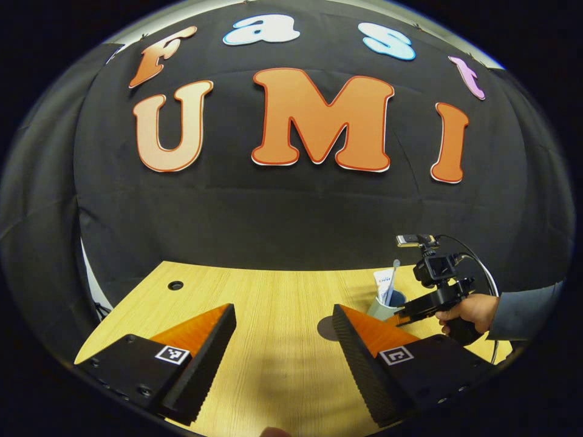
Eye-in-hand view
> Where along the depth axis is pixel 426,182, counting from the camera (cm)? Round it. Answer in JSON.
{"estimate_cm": 51}
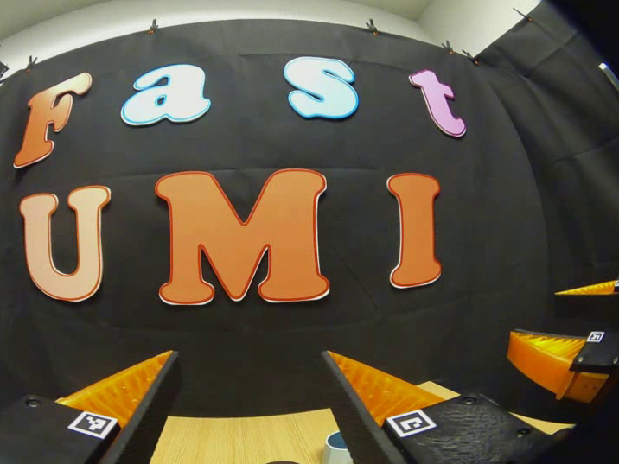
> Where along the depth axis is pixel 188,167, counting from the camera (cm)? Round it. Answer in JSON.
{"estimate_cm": 57}
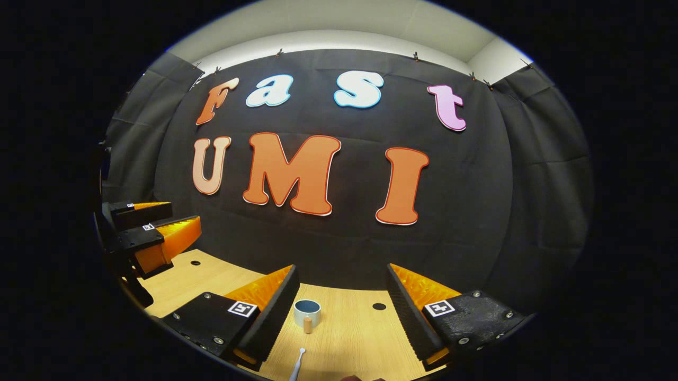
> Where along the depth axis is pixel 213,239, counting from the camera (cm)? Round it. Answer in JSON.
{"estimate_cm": 63}
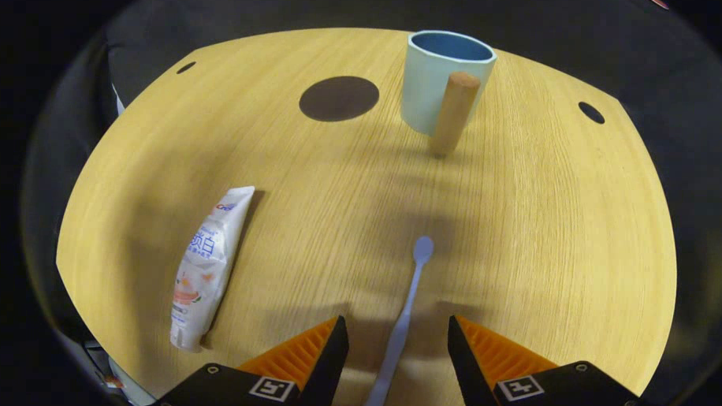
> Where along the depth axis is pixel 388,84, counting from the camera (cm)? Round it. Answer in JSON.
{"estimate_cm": 30}
